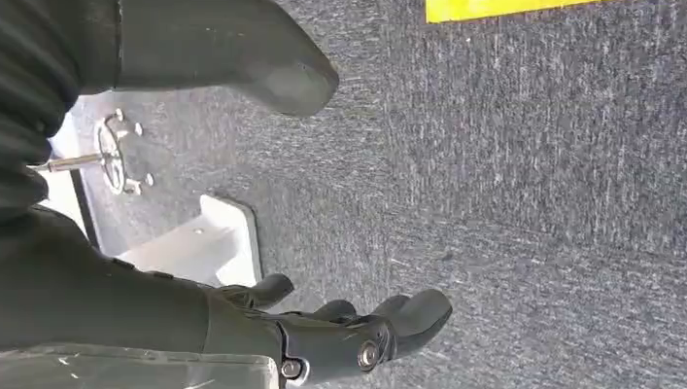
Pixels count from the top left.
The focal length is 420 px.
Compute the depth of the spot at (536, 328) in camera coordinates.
About 645 millimetres from the camera.
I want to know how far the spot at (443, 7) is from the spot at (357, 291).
Looks like 587 millimetres.
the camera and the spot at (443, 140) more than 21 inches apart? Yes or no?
yes
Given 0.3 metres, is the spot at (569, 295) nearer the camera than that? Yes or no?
no
